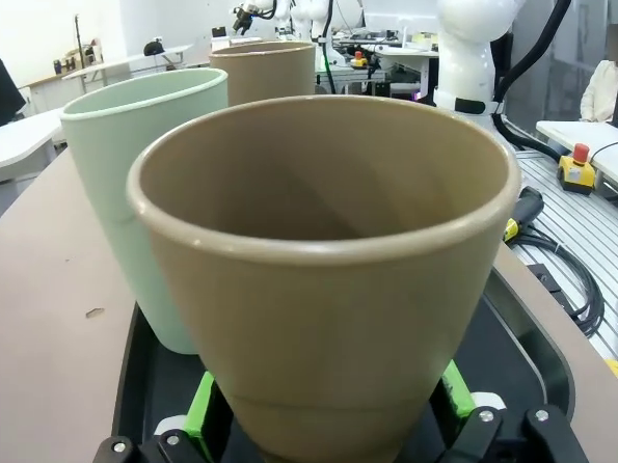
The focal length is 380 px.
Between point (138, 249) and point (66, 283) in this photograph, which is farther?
point (66, 283)

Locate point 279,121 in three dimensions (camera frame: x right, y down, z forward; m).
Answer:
(-0.009, -0.033, 0.111)

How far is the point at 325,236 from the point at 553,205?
68.2 centimetres

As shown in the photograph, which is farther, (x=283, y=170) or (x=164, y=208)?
(x=283, y=170)

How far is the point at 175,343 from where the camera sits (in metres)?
0.218

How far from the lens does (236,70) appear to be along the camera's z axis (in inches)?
9.85

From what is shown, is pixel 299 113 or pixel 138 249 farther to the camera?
pixel 138 249

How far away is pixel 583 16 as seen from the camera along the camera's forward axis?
2.221m

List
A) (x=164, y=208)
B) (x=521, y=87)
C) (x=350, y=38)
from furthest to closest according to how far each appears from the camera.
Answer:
(x=521, y=87)
(x=350, y=38)
(x=164, y=208)

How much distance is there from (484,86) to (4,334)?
756mm

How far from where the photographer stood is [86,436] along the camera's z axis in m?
0.170

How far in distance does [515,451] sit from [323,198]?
0.099 meters

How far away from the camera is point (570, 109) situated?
2.828 metres

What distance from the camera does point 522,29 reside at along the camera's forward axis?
2.784 m

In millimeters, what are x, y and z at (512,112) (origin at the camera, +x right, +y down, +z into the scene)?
(2271, -1330, 3631)

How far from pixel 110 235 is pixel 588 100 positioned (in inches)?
96.02

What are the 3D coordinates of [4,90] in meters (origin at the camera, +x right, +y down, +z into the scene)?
(-2.966, -1.360, 2.592)

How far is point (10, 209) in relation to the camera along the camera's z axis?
0.427 meters

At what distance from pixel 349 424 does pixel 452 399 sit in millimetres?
37

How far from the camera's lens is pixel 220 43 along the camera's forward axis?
197.5cm

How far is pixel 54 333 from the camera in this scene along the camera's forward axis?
23.7cm

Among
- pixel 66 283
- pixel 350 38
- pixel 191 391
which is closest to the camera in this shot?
pixel 191 391

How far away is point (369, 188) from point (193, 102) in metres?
0.079
